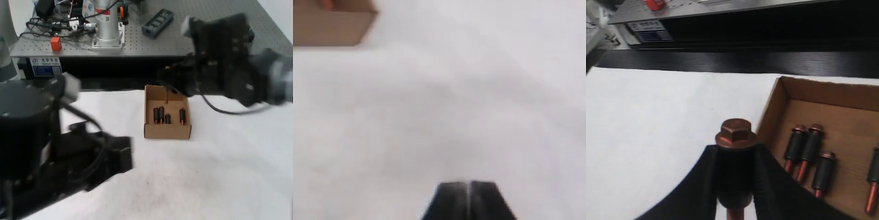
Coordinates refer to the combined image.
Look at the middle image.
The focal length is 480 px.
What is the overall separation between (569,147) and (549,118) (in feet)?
0.140

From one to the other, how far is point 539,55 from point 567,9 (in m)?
0.180

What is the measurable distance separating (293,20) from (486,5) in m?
0.333

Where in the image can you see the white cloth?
(562, 115)

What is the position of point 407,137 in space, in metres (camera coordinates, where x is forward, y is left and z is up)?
(0.458, 0.031, -0.026)

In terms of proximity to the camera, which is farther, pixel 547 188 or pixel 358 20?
pixel 547 188

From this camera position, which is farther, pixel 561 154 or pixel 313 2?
pixel 561 154

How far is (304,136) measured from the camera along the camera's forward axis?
40.1cm

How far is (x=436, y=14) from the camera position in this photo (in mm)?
593

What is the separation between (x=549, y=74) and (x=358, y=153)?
0.334 meters

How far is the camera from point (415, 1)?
0.584m

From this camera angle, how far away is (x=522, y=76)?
61.6cm

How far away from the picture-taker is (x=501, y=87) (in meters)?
0.581

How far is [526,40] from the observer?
67.1 cm

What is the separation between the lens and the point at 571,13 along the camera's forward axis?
0.800 meters

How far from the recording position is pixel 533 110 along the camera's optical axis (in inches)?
23.16

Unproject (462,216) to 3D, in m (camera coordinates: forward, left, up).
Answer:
(0.099, -0.005, -0.022)

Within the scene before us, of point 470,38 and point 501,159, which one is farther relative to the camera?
point 470,38
